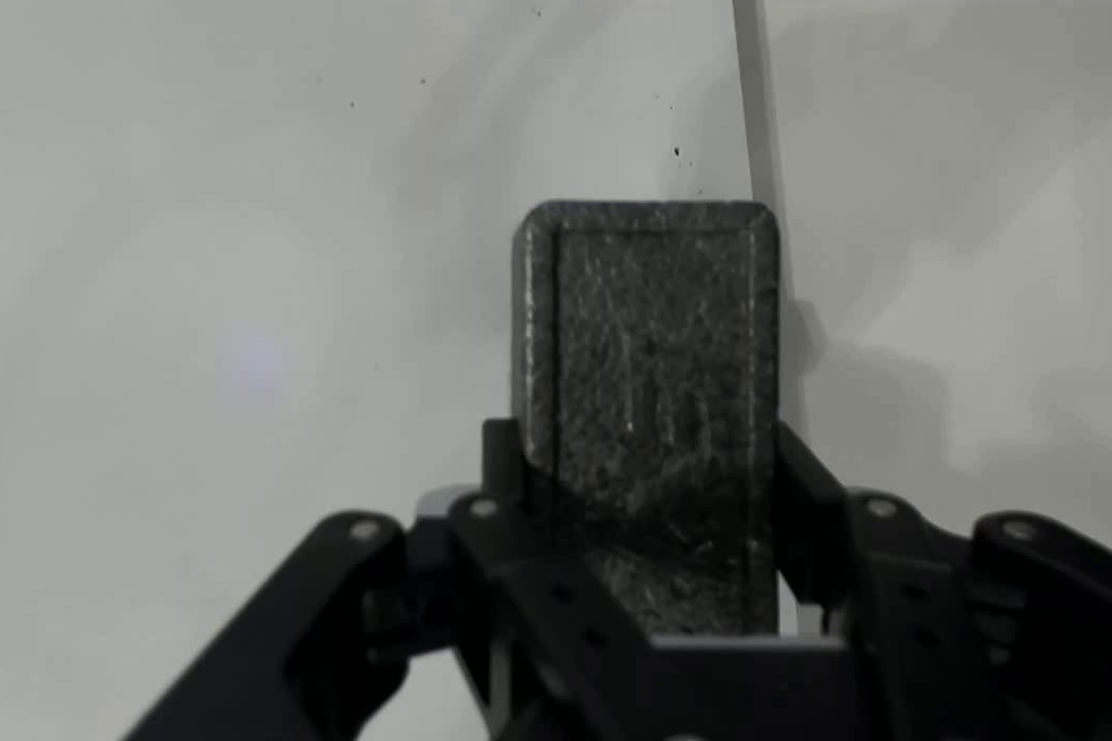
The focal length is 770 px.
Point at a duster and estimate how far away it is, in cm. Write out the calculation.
Position in the image: (654, 327)
Endpoints: (515, 418), (777, 418)
Size in the image = 777 − 515 = 262 px
True size ≈ 5.1 cm
Distance from the camera = focal length × true size ÷ size in the image = 770 × 5.1 ÷ 262 = 15.0 cm
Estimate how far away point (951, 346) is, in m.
0.417
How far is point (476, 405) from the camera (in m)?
0.249
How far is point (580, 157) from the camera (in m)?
0.273
